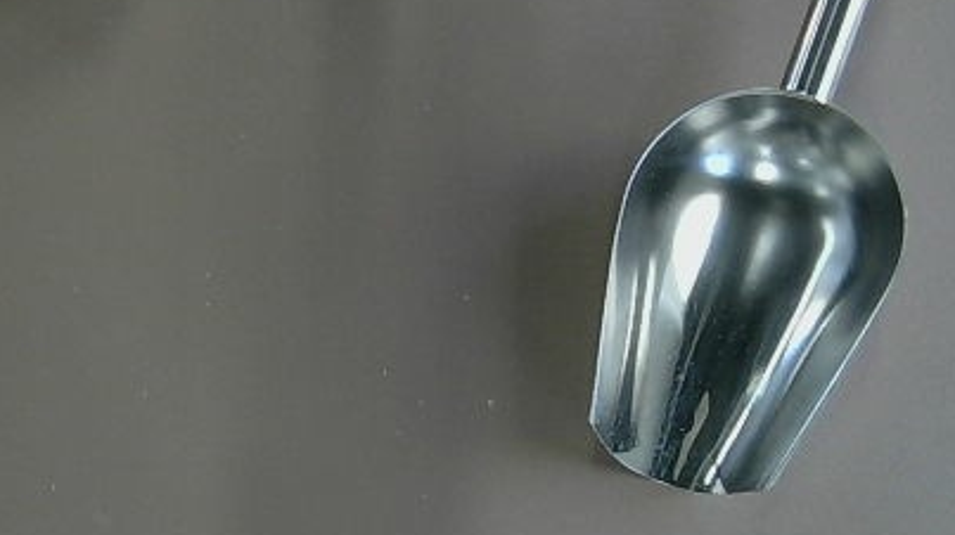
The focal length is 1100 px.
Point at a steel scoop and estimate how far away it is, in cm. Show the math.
Position in the image: (745, 320)
Endpoints: (695, 109), (904, 221)
Apparent span = √((904 - 695)² + (221 - 109)²) = 237 px
Physical span ≈ 8.2 cm
Depth = focal length × physical span / apparent span = 1100 × 8.2 / 237 = 38.1 cm
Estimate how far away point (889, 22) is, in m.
0.43
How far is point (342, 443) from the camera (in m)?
0.44
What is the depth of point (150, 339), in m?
0.45
